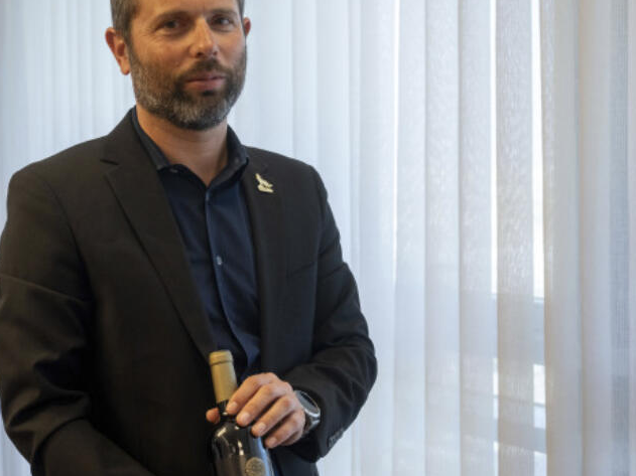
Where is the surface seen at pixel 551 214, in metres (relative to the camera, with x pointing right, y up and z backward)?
(0.49, 0.05, -2.15)

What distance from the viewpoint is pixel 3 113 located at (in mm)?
4188

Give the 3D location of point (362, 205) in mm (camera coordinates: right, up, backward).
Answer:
(115, 83, -2634)

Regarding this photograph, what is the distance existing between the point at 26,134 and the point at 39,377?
274 centimetres

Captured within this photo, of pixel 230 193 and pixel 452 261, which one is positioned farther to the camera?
pixel 452 261

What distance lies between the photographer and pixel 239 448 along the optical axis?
1.33 meters

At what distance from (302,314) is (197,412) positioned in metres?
0.26

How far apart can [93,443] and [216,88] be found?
58 cm

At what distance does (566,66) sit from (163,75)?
3.07 ft

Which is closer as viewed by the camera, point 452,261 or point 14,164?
point 452,261

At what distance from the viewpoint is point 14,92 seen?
4125 millimetres

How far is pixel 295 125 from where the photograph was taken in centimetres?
281

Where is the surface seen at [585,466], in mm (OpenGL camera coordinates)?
(555, -476, -2106)

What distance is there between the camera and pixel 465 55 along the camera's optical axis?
232cm

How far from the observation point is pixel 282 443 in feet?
4.74

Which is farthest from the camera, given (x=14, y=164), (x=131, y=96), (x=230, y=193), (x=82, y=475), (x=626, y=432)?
(x=14, y=164)

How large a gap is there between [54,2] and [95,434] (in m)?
2.80

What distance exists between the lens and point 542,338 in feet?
7.32

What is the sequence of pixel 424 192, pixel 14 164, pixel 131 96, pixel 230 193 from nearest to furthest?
pixel 230 193
pixel 424 192
pixel 131 96
pixel 14 164

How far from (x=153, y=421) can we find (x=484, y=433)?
1.04 metres

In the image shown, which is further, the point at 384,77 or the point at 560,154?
the point at 384,77

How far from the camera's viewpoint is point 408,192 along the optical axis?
2.52m

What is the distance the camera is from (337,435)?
163 centimetres
